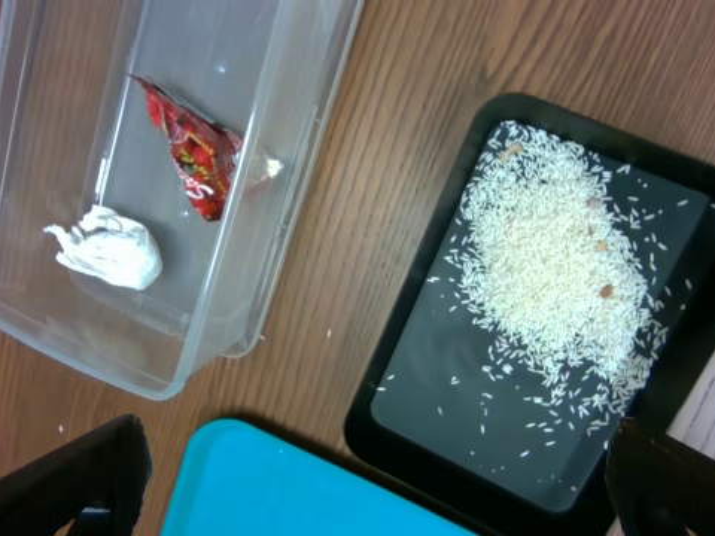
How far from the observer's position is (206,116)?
15.00 inches

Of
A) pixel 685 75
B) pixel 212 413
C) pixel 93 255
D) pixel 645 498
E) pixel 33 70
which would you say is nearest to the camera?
pixel 645 498

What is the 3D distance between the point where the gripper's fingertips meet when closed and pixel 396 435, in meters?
0.30

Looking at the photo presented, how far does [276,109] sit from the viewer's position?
306mm

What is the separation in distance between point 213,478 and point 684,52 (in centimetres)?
48.4

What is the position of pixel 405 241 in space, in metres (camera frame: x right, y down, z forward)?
(0.037, -0.020, 0.362)

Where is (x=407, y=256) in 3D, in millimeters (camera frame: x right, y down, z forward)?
(38, -8, 363)

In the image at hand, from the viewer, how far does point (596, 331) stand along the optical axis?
330mm

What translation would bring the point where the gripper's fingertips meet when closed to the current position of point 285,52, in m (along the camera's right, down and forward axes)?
(-0.046, -0.161, 0.191)

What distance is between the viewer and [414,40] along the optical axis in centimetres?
34.2

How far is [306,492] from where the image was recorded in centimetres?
40.6

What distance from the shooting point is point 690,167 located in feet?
0.94

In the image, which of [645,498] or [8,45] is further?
[8,45]

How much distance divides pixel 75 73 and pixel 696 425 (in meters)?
0.51

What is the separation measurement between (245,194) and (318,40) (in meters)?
0.13

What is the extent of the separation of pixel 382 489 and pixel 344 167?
25.6 cm

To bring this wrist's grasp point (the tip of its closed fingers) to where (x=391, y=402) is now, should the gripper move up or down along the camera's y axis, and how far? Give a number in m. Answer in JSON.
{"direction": "down", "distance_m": 0.071}

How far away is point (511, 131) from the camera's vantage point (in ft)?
1.08

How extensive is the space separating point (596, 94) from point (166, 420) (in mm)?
436

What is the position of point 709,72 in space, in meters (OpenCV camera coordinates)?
(0.224, -0.124, 0.295)

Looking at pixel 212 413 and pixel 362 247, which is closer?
pixel 362 247

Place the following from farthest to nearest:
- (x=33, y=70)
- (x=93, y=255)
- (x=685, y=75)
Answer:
(x=93, y=255) → (x=33, y=70) → (x=685, y=75)

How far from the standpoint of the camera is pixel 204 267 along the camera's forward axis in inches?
16.00

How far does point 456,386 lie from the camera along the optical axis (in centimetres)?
36.2

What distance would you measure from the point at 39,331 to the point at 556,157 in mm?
373

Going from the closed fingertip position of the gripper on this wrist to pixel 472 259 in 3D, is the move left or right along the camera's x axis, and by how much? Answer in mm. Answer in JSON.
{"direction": "right", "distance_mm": 80}

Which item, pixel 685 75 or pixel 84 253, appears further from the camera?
pixel 84 253
